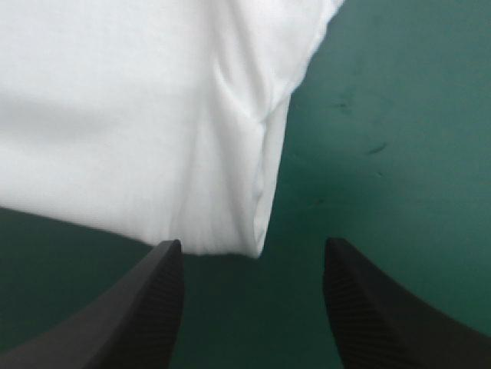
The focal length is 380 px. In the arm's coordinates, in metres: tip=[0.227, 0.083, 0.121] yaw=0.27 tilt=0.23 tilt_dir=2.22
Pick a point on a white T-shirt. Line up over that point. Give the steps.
White T-shirt: pixel (143, 109)
Where the gripper would land: (254, 237)
Offset right in the picture ≈ -0.045 m
Offset up in the picture ≈ 0.049 m
Picture right, in the arm's axes = (cos(yaw), sin(yaw)) = (cos(0.27), sin(0.27)) = (0.964, 0.267)
Picture up, in the arm's axes = (-sin(yaw), cos(yaw)) = (-0.267, 0.964)
Move = offset right * picture right + offset up * picture up = -0.045 * (0.964, 0.267) + 0.049 * (-0.267, 0.964) = (-0.056, 0.035) m
Target = tip + move = (0.227, 0.083) + (-0.056, 0.035) = (0.171, 0.118) m
Length of the move = sqrt((-0.056)^2 + 0.035^2) = 0.066 m
Lined up already (within 0.02 m)? 0.066 >= 0.02, so no
